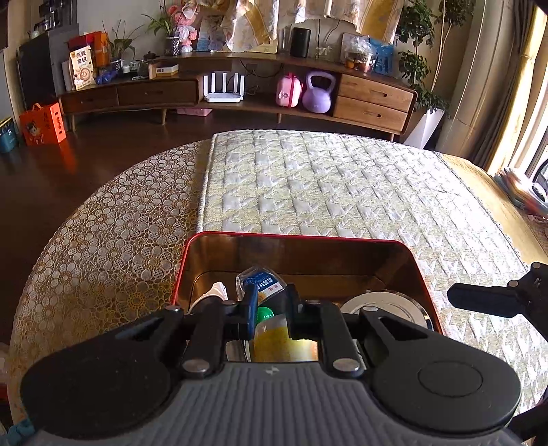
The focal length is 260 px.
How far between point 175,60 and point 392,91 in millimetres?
1371

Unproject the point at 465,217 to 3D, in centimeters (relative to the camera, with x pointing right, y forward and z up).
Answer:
(33.5, 35.1, 2.0)

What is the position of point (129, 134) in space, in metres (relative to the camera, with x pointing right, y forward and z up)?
(-0.938, 1.428, 0.621)

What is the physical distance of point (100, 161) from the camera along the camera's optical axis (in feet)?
3.952

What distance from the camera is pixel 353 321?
0.088 m

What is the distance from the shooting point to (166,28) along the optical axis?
1.148 m

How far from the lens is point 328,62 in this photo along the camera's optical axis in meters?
1.394

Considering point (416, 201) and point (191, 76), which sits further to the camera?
point (191, 76)

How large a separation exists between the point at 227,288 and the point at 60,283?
0.621 feet

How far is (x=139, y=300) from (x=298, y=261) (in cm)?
15.0

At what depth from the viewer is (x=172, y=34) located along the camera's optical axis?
3.933 feet

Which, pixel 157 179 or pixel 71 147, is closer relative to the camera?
pixel 157 179

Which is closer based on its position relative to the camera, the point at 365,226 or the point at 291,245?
the point at 291,245

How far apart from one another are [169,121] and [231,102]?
17.99 inches

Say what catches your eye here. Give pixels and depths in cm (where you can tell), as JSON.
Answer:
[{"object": "tin", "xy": [387, 309]}, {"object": "lace cloth", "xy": [113, 233]}, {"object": "yellow bottle", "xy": [277, 341], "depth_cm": 14.8}, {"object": "red-rimmed metal box", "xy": [291, 239], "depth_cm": 19.6}, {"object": "clear blue-labelled packet", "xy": [260, 281]}, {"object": "quilted runner", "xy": [325, 189], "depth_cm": 34.7}]

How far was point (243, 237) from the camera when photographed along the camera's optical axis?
193mm

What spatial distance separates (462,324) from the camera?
0.210 meters

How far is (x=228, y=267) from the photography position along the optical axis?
21.7 centimetres
